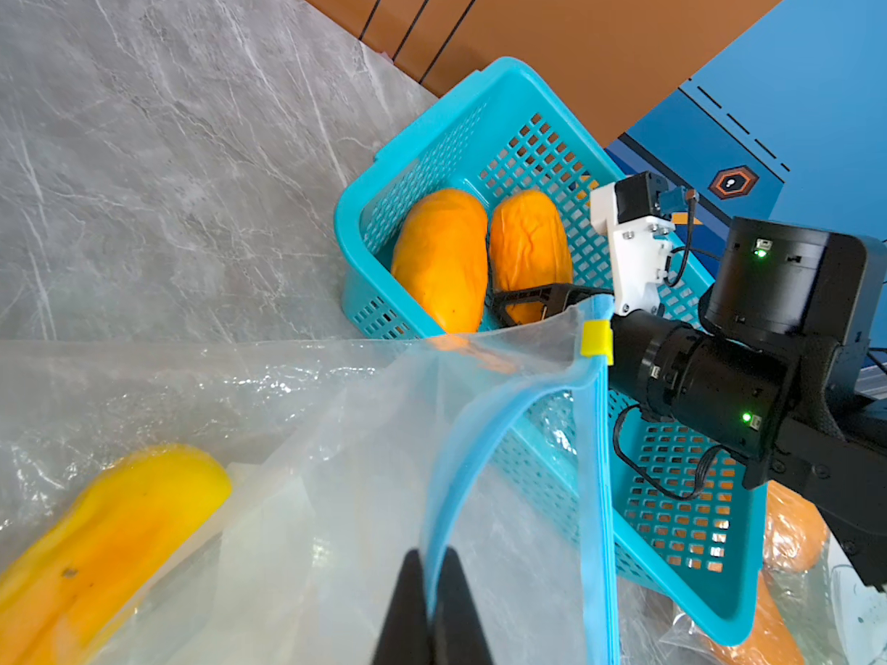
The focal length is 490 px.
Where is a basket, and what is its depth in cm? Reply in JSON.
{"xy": [500, 141], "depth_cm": 42.4}
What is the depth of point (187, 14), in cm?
38.0
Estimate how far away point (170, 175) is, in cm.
32.6
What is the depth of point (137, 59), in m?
0.345
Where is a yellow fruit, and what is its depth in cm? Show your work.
Location: (21, 642)
Endpoints: (27, 550), (111, 634)
Size in the image = sqrt((111 - 27)^2 + (634 - 550)^2) = 119 px
True size: about 4.9 cm
Distance = focal length * true size / size in the image = 490 * 4.9 / 119 = 20.2 cm
